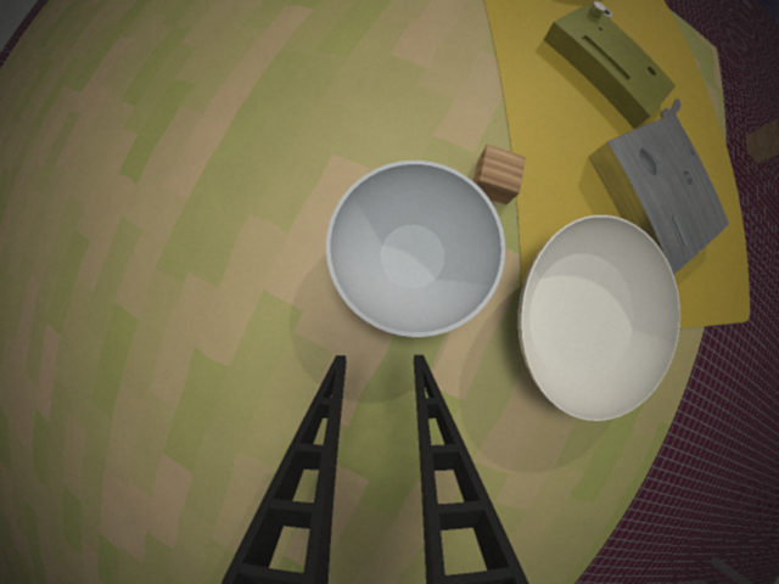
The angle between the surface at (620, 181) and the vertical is 0°.
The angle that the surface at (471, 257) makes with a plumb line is 38°.
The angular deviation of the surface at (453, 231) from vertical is 44°.
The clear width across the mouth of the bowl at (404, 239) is 0.09 m.
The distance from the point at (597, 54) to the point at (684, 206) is 0.14 m.
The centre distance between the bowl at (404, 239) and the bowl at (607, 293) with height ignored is 0.12 m.
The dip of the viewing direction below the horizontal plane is 87°.
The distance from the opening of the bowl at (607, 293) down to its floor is 0.03 m.
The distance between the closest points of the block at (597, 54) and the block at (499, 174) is 0.13 m.
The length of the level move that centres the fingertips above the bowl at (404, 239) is 0.06 m.
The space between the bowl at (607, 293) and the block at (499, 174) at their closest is 0.03 m.
